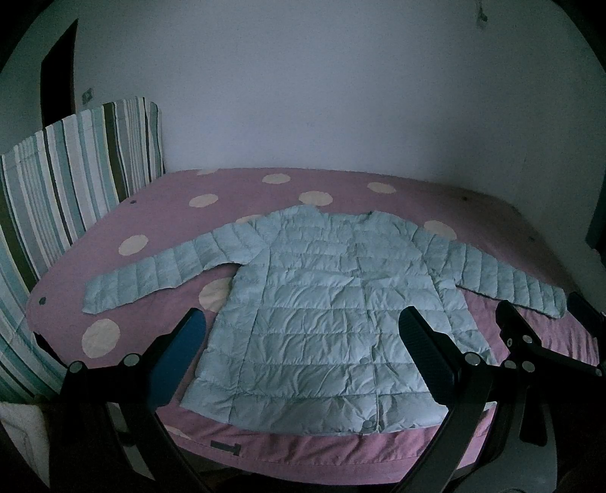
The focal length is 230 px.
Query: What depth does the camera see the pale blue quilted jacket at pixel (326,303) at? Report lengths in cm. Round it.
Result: about 38 centimeters
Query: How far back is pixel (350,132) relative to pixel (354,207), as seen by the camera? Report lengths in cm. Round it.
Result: about 14 centimeters
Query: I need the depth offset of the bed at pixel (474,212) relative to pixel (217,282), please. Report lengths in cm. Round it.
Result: about 30 centimeters
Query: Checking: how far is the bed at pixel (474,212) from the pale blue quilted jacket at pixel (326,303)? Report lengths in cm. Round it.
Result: about 77 centimeters
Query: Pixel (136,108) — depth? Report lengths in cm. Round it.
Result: about 73 centimeters
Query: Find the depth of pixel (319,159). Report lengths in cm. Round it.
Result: about 93 centimeters
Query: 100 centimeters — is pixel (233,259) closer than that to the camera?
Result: yes
